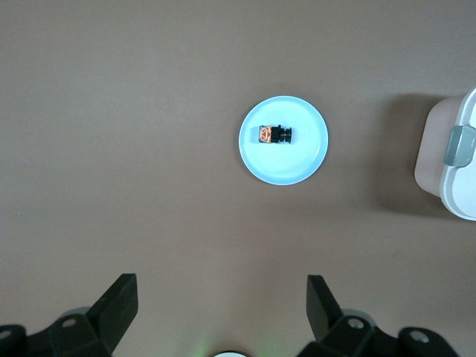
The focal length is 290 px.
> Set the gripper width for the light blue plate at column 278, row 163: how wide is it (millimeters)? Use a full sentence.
Width-wise, the light blue plate at column 278, row 163 comes in at 186 mm.
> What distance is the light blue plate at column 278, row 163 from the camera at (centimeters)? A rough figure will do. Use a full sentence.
In this image, the depth of the light blue plate at column 278, row 163 is roughly 63 cm.
